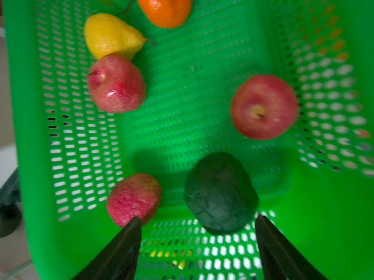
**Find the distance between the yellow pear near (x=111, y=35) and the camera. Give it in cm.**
17.5 centimetres.

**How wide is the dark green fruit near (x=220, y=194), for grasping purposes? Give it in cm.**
5.6 centimetres.

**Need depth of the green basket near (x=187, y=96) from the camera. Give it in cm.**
19.7 centimetres.

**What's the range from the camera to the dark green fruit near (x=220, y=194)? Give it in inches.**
4.8 inches.

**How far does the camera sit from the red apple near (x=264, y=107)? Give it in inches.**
5.0 inches.

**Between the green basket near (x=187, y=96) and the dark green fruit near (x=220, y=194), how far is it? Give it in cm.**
12.0 centimetres.

